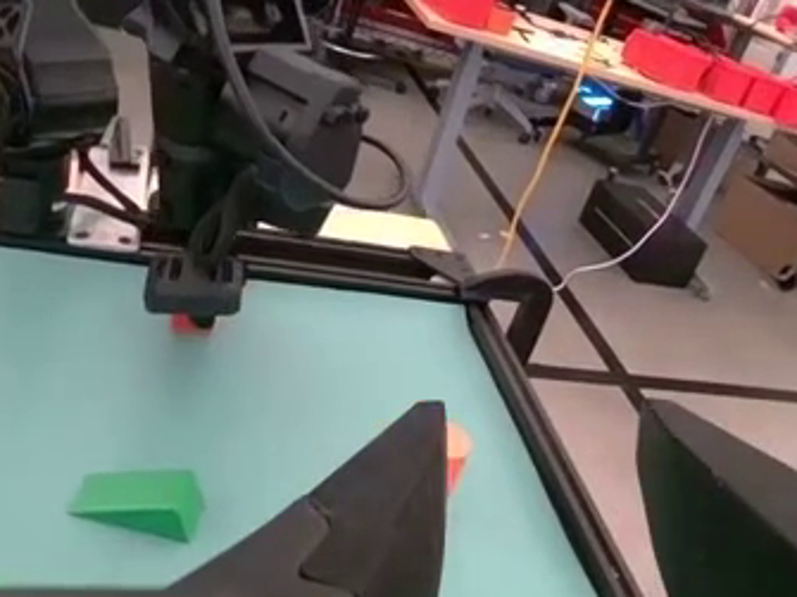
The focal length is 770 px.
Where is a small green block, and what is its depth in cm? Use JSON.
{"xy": [143, 500], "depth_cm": 39.0}
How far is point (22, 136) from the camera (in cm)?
50.4
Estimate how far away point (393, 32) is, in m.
3.88
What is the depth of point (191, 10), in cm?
40.5
